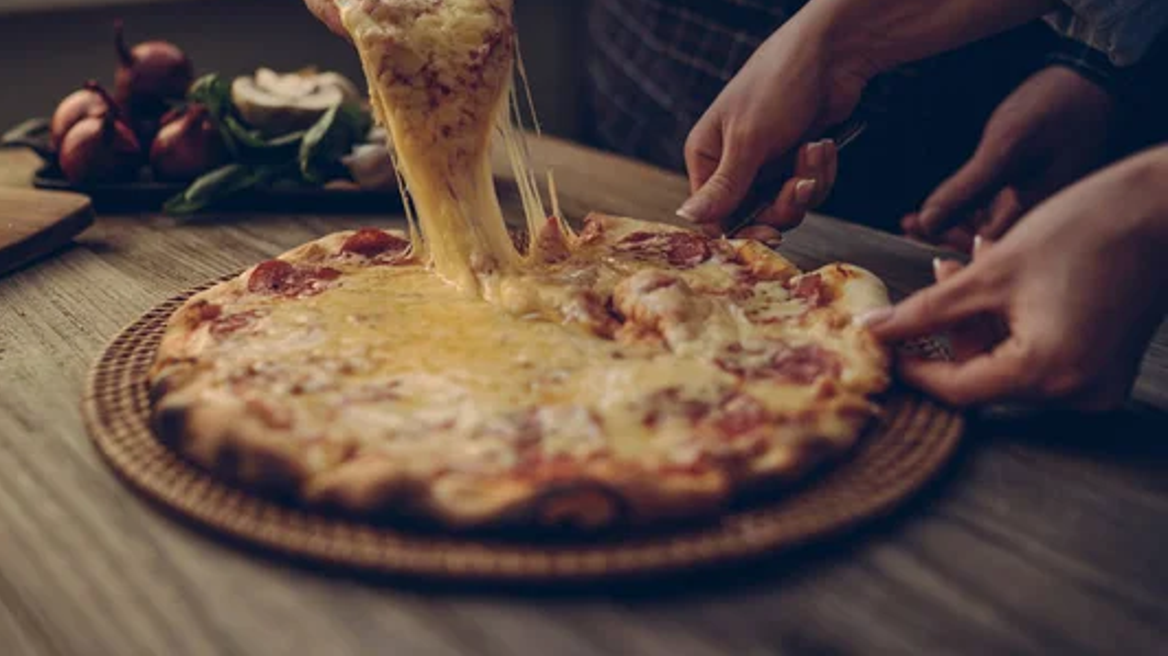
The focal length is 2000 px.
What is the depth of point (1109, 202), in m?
0.835
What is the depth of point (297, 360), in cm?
91.5
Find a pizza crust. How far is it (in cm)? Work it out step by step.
Location: (558, 474)
Edges: (156, 415), (881, 389)
Apparent size = √((881 - 156)² + (415 - 389)²) = 725 px
True size ≈ 30.0 cm
Distance = focal length · true size / apparent size = 2000 · 30.0 / 725 = 82.8 cm
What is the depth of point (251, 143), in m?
1.312
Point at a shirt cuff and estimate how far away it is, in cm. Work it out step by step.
Location: (1085, 62)
Edges: (1050, 49), (1122, 80)
Apparent size = √((1122 - 1050)² + (80 - 49)²) = 78 px
True size ≈ 5.0 cm
Distance = focal length · true size / apparent size = 2000 · 5.0 / 78 = 128.2 cm
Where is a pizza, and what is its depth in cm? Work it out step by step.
Location: (506, 314)
Edges: (196, 295), (855, 433)
Apparent size = √((855 - 196)² + (433 - 295)²) = 673 px
True size ≈ 31.3 cm
Distance = focal length · true size / apparent size = 2000 · 31.3 / 673 = 93.0 cm
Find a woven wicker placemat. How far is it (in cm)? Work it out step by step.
Location: (506, 560)
Edges: (104, 455), (927, 481)
Apparent size = √((927 - 104)² + (481 - 455)²) = 823 px
True size ≈ 33.3 cm
Distance = focal length · true size / apparent size = 2000 · 33.3 / 823 = 80.9 cm
